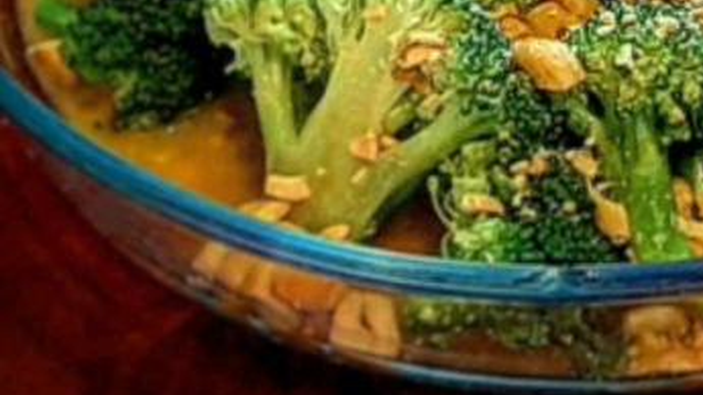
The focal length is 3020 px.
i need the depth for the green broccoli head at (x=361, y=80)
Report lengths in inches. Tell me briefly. I'd estimate 20.6 in.
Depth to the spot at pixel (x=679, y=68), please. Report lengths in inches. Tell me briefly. Around 20.1 in.
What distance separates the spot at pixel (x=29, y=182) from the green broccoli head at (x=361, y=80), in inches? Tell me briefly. It comes to 3.1 in.
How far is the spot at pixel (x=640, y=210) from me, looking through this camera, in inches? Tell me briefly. It's 19.8 in away.
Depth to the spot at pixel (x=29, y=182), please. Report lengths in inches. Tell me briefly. Close to 22.2 in.
